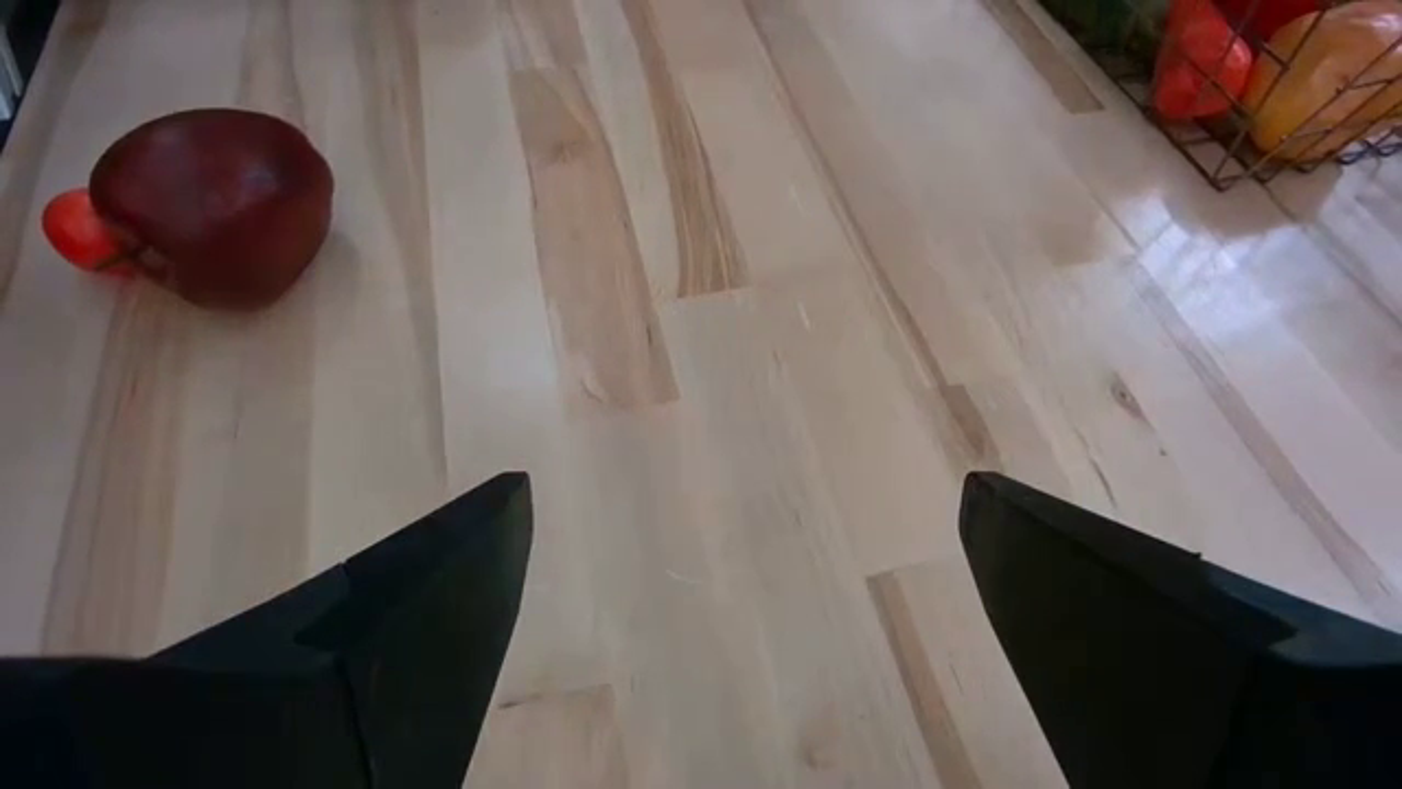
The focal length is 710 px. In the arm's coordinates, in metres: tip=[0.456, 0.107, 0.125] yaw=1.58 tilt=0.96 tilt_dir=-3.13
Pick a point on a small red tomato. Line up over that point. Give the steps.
Small red tomato: pixel (75, 229)
Spot straight below the gripper: (731, 691)
Offset right in the image ≈ -0.247 m
Offset up in the image ≈ 0.153 m
Image right, in the arm's axes = (cos(yaw), sin(yaw)) = (cos(1.58), sin(1.58)) = (-0.009, 1.000)
Image up, in the arm's axes = (-sin(yaw), cos(yaw)) = (-1.000, -0.009)
Move = offset right · image right + offset up · image up = -0.247 · (-0.009, 1.000) + 0.153 · (-1.000, -0.009) = (-0.151, -0.248) m
New position = tip + move = (0.456, 0.107) + (-0.151, -0.248) = (0.305, -0.141) m
Distance to move = √((-0.151)² + (-0.248)²) = 0.290 m
Lined up before moving (within 0.02 m)? 0.290 ≥ 0.02, so no
